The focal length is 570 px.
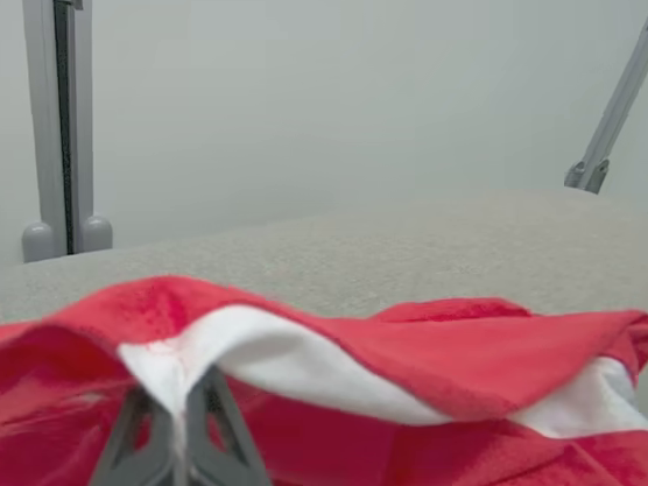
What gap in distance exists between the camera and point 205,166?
75.5cm

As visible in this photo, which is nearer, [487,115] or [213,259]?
[213,259]

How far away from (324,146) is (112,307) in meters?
0.774

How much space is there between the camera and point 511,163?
1134 millimetres

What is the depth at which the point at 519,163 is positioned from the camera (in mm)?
1150

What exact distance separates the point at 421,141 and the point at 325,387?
889mm

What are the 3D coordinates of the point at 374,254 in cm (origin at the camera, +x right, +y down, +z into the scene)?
(3.4, 0.9, 43.0)

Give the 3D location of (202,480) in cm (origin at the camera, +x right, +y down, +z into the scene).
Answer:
(-1.5, 3.1, 7.1)

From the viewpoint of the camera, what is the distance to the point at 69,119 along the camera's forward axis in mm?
629

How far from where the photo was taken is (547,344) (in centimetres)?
23.7

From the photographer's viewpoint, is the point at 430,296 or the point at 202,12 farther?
the point at 202,12

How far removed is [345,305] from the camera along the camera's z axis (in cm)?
34.8

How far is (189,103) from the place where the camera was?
70.1 centimetres

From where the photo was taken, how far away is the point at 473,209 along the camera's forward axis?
22.04 inches

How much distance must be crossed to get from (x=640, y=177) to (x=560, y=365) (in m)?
1.299

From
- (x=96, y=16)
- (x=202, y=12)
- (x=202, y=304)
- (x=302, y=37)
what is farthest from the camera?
(x=302, y=37)

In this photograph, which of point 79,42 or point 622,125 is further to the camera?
point 622,125

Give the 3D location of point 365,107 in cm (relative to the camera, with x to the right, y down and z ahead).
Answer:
(5.2, -18.5, 87.1)

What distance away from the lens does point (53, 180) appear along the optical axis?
638mm

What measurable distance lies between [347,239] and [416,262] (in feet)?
0.178

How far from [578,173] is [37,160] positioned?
1021mm

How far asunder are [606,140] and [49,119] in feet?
3.405

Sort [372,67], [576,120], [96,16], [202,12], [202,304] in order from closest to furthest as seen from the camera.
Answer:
[202,304], [96,16], [202,12], [372,67], [576,120]
